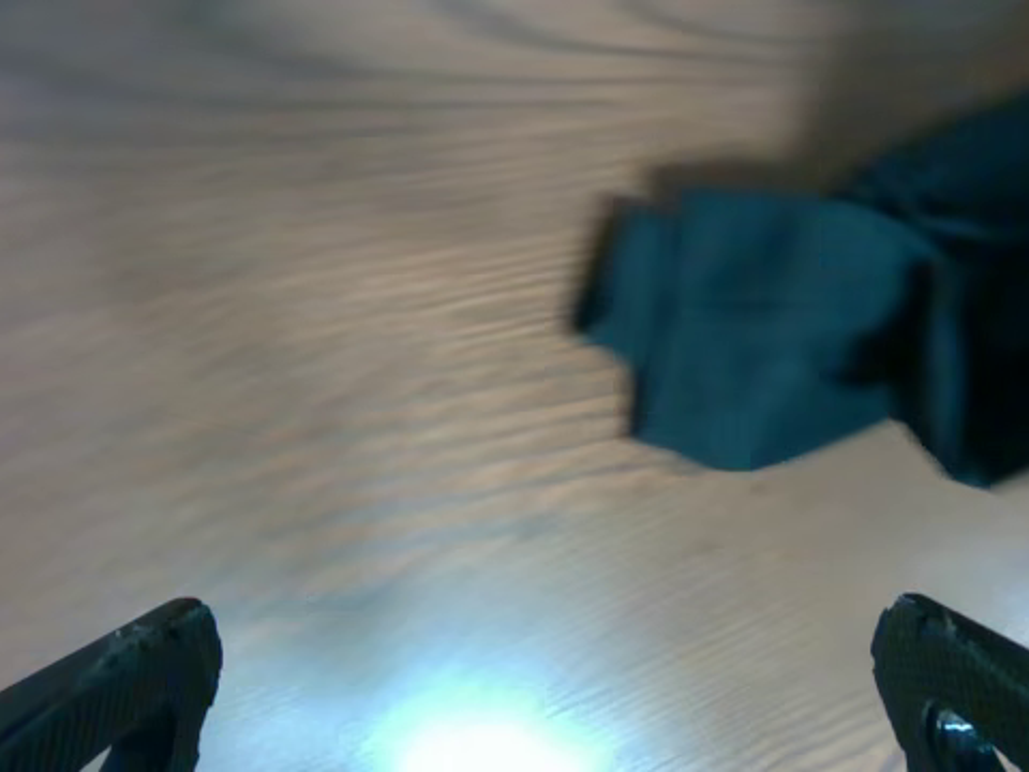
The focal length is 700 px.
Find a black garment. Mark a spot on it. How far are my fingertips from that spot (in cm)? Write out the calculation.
Where the fingertips would meet: pixel (542, 633), depth ≈ 9.5 cm
Black garment: pixel (985, 299), depth ≈ 38.9 cm
Forward = object depth − fingertip depth = 38.9 − 9.5 = 29.4 cm
Right of the fingertips ≈ 24.6 cm
Down from the fingertips ≈ -8.3 cm
Straight-line distance = √(forward² + right² + down²) = √(29.4² + 24.6² + (-8.3)²) = 39.2 cm
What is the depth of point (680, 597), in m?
0.341
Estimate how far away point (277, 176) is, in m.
0.289
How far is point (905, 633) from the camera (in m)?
0.089
